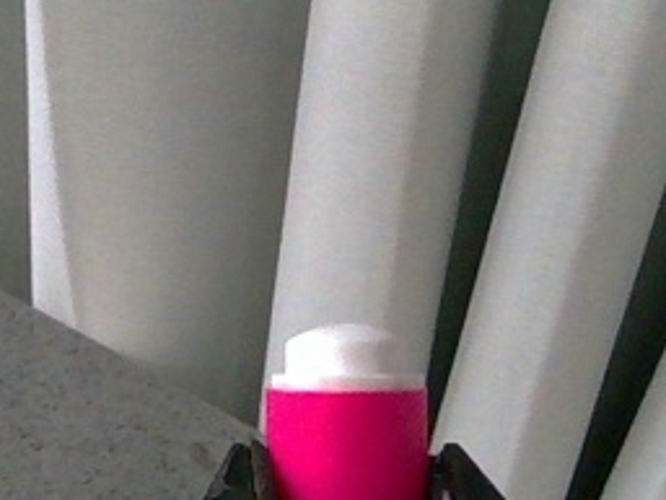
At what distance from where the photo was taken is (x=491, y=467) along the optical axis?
34.9 centimetres

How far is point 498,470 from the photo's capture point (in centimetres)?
34.6

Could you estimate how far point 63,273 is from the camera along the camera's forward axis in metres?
0.439

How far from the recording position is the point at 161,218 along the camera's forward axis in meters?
0.409

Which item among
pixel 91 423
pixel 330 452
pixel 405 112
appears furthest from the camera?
pixel 91 423

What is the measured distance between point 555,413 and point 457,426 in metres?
0.037

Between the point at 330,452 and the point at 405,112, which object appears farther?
the point at 405,112

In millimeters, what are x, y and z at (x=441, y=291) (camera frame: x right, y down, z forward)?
(35, 14, 342)

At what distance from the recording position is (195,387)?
45.6 centimetres

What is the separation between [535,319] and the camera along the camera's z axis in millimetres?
308

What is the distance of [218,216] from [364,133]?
119 mm

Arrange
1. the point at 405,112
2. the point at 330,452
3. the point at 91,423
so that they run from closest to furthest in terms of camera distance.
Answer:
1. the point at 330,452
2. the point at 405,112
3. the point at 91,423

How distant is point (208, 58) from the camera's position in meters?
0.363

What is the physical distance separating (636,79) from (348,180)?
0.092m

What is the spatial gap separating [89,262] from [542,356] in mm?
200

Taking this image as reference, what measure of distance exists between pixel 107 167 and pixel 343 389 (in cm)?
31.9

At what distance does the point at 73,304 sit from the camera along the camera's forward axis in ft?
1.453

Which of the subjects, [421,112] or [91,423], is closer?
[421,112]

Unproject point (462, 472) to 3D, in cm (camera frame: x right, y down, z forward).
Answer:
(1.1, 1.9, 9.2)

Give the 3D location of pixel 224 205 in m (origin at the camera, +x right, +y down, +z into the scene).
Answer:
(-0.043, -0.017, 0.402)

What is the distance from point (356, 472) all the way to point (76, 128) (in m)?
0.318

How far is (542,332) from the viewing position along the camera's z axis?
30.9 cm
